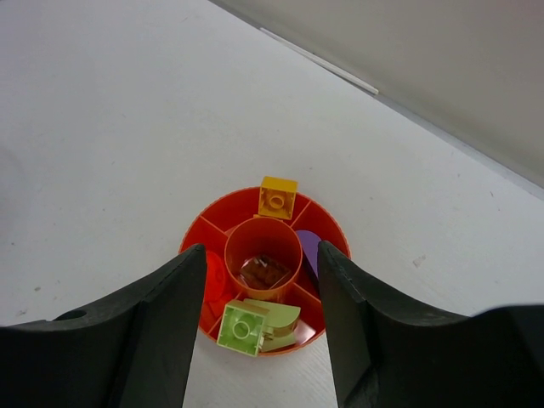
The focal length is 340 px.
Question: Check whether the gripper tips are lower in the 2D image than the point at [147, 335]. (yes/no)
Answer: No.

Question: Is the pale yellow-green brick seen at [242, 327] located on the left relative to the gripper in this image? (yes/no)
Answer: Yes.

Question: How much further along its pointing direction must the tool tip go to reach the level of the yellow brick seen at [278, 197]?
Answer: About 0.120 m.

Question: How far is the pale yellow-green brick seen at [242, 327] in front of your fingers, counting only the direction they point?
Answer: About 0.010 m.

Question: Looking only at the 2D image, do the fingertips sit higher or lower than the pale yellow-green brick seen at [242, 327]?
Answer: Higher.

